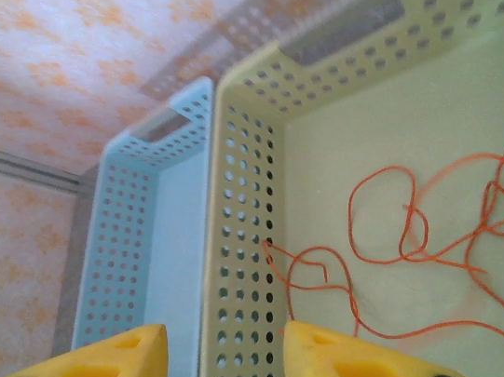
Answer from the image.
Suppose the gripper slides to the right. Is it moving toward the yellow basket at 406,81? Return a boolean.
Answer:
True
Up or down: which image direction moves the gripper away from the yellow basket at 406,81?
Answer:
Down.
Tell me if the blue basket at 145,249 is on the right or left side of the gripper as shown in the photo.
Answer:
Left.
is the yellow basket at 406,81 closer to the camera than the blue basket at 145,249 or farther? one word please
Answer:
Closer.
